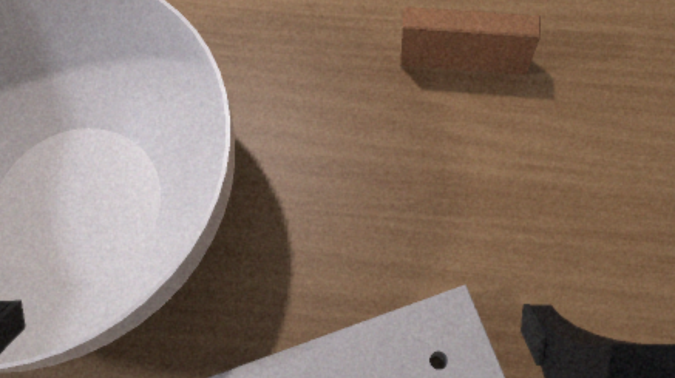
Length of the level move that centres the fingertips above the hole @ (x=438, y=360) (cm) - 5cm
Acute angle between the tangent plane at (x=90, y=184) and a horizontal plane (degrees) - 0 degrees
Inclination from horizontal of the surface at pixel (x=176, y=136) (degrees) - 38 degrees
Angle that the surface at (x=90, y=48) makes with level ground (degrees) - 49 degrees
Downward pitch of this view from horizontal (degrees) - 68 degrees
